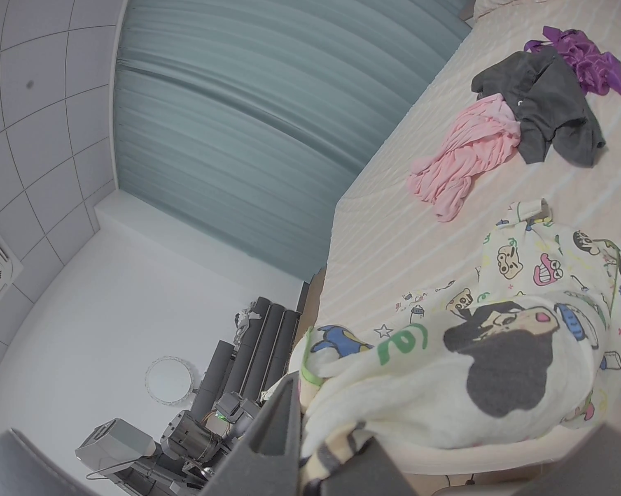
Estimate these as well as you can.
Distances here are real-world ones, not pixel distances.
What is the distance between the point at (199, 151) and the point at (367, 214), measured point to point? 170 cm
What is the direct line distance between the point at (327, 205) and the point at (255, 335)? 149 cm
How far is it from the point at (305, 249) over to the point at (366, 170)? 128 cm
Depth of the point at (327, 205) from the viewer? 196 cm
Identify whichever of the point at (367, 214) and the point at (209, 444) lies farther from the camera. the point at (367, 214)
